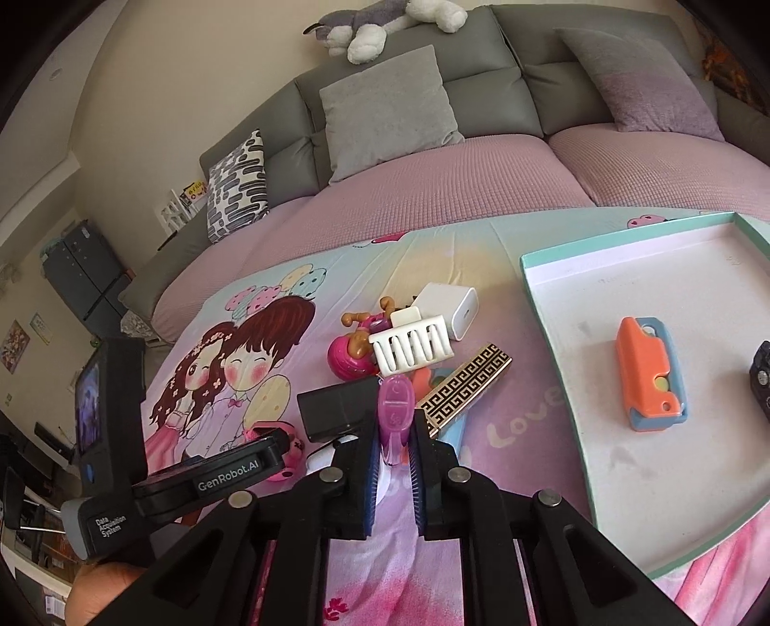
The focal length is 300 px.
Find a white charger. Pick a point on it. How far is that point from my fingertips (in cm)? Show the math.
Where the fingertips would meet: pixel (392, 421), depth ≈ 12.9 cm
White charger: pixel (455, 303), depth ≈ 21.9 cm
Forward = object depth - fingertip depth = 21.9 - 12.9 = 9.0 cm
Right of the fingertips ≈ 4.9 cm
Down from the fingertips ≈ -6.5 cm
Distance = √(forward² + right² + down²) = √(9.0² + 4.9² + (-6.5)²) = 12.1 cm
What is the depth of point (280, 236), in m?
0.634
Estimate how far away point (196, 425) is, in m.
0.293
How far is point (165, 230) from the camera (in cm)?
154.2
